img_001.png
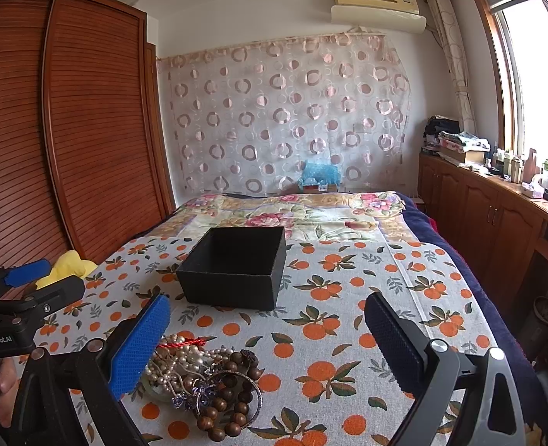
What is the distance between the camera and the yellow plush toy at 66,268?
~19.7 inches.

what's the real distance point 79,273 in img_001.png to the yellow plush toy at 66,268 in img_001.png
~1.8 inches.

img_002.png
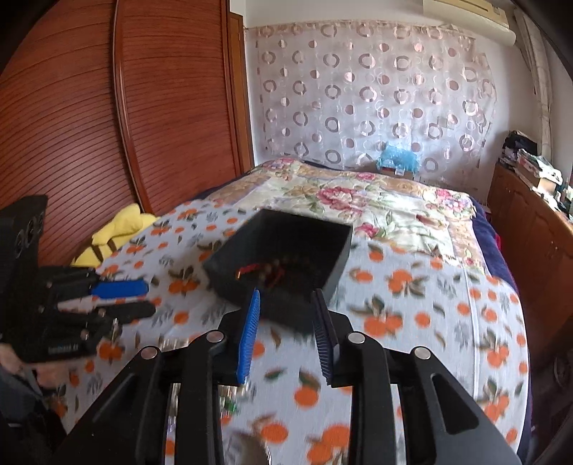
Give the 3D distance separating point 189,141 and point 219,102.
~12.6 inches.

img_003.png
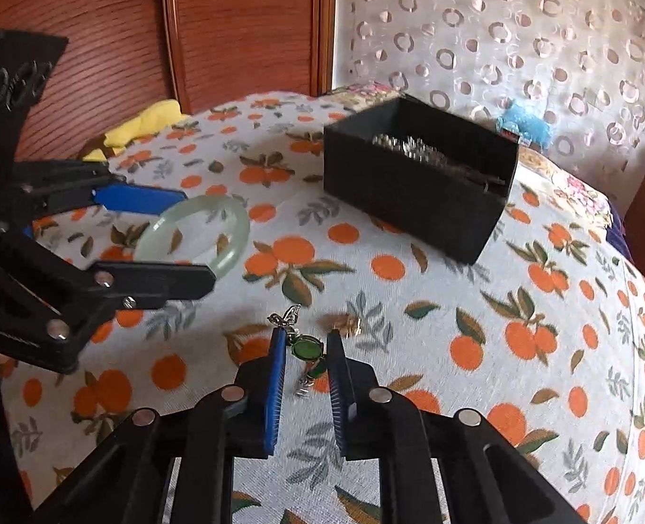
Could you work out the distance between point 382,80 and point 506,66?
~36.7 inches.

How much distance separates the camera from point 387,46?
~64.2 inches.

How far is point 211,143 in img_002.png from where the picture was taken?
~43.4 inches.

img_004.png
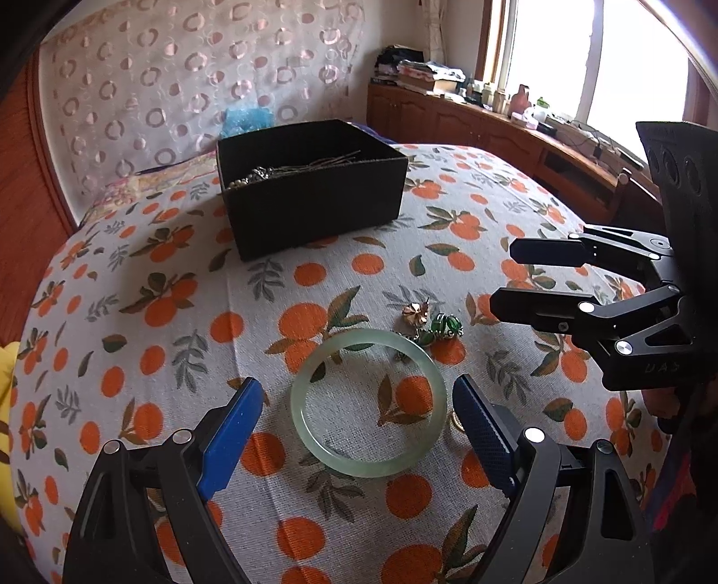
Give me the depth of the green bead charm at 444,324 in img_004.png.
~5.8 inches.

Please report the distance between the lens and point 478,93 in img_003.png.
~59.1 inches.

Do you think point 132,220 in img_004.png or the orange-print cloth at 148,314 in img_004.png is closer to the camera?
The orange-print cloth at 148,314 in img_004.png.

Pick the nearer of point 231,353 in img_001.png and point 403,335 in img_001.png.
Point 403,335 in img_001.png.

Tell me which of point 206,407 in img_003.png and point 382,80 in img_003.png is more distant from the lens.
Point 382,80 in img_003.png.

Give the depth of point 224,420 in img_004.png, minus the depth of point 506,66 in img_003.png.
-46.4 inches.

